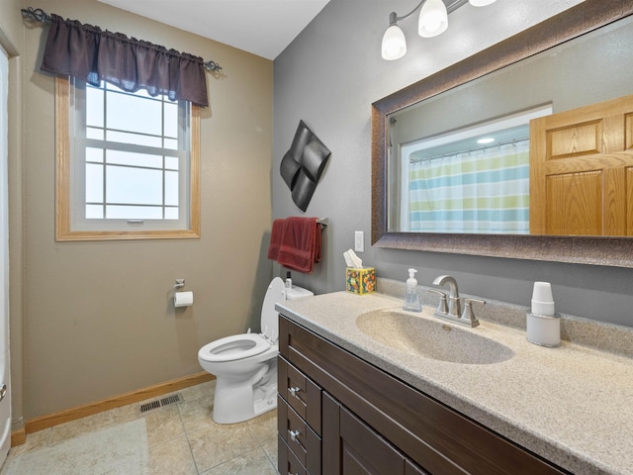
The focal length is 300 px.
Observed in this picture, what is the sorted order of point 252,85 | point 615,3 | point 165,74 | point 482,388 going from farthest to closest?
point 252,85
point 165,74
point 615,3
point 482,388

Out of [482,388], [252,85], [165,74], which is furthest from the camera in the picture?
[252,85]

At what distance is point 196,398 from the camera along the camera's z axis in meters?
2.08

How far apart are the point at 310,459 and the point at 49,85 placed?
2395mm

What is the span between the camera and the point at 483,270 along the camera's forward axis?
1115mm

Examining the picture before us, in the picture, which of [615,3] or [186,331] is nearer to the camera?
[615,3]

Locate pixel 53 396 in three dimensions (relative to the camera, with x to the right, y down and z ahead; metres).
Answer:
(-1.59, 0.96, 1.80)

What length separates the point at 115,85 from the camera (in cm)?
190

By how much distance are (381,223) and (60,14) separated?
2233 millimetres

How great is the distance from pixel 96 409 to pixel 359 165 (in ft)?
7.33

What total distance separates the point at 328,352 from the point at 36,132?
2.06 m

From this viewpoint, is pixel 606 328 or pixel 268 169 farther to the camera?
pixel 268 169

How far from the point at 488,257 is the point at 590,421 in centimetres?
65

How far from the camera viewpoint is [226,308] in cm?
235

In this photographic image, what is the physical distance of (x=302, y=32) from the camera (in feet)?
6.95

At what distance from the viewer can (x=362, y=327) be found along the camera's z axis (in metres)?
1.13

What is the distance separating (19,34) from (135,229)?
46.6 inches

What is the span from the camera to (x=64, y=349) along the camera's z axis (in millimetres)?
1828

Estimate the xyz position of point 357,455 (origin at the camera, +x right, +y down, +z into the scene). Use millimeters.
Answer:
(121, 643, 878)

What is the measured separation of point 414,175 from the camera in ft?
4.55

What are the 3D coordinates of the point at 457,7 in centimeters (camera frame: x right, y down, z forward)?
(53, -86, 111)

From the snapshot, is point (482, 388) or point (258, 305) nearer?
point (482, 388)

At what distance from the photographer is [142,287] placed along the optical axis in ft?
6.70
